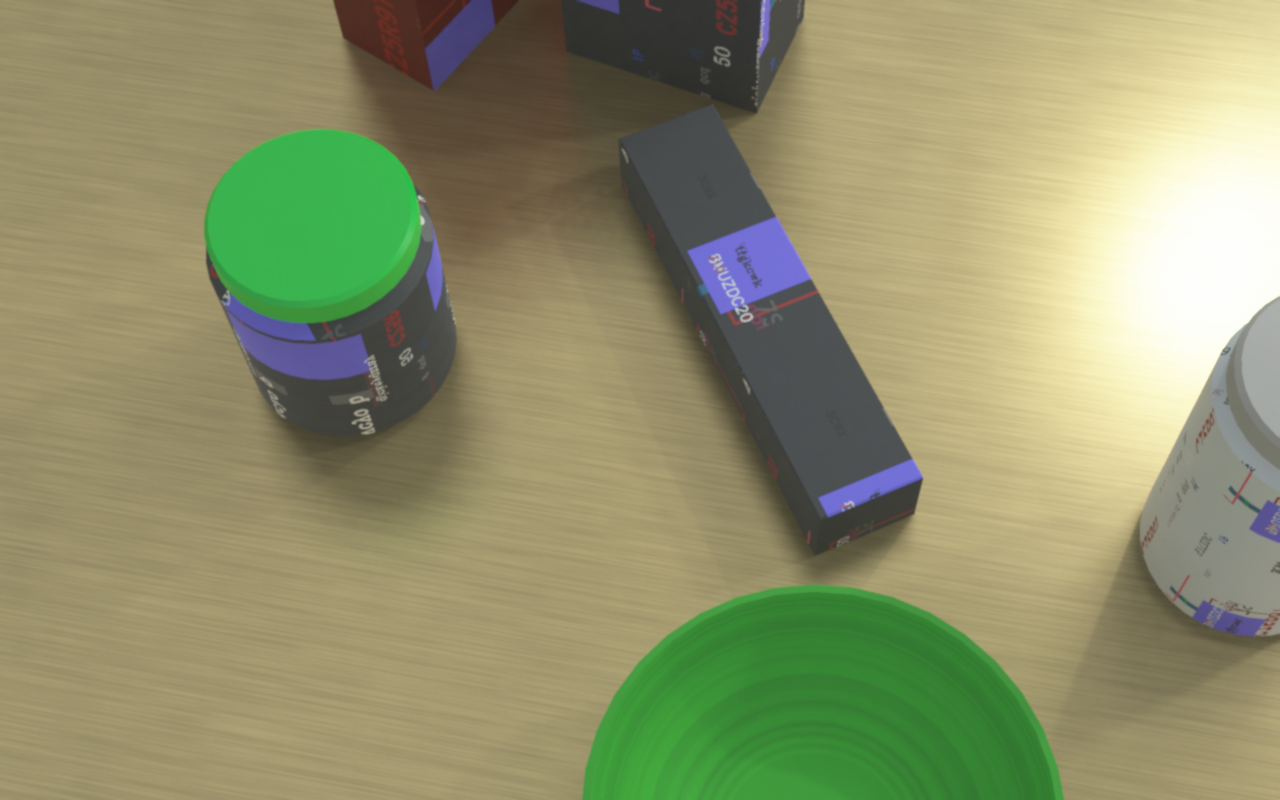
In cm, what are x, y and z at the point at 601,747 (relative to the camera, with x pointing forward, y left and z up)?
(66.8, 1.4, -12.5)

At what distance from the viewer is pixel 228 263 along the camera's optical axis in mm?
702

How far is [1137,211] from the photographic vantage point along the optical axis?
827mm

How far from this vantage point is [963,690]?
693 millimetres

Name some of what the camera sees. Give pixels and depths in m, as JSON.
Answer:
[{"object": "jar", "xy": [331, 281], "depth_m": 0.696}]

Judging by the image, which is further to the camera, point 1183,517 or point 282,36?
point 282,36

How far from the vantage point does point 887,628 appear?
2.293 ft

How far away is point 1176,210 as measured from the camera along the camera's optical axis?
0.827m

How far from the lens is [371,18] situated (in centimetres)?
85.1

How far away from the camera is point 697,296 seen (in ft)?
2.554

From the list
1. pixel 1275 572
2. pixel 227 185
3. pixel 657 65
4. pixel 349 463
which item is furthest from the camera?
pixel 657 65

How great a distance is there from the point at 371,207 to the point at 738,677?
228 millimetres

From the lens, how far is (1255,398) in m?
0.620

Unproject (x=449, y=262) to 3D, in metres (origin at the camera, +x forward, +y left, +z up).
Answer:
(0.825, 0.085, 0.061)

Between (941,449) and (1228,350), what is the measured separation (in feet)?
0.506

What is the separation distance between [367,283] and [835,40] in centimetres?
29.3

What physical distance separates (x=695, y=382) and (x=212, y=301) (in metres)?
0.217
